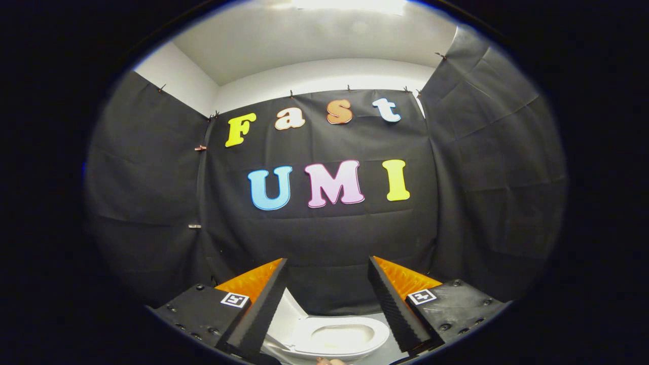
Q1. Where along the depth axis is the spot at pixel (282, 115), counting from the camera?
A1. approx. 1.380 m

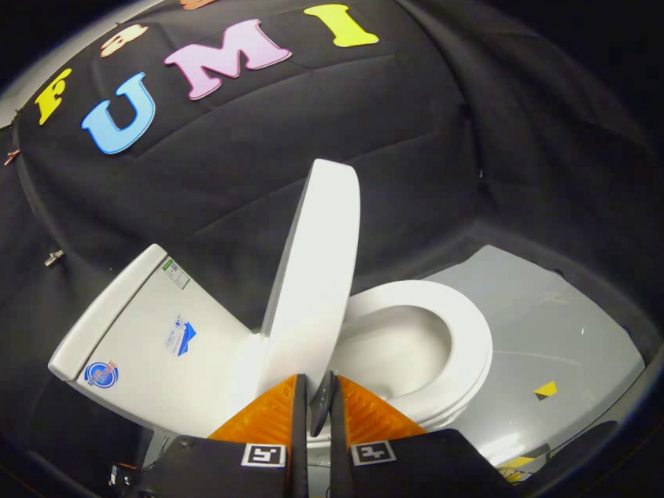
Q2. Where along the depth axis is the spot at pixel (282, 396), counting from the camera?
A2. approx. 0.104 m

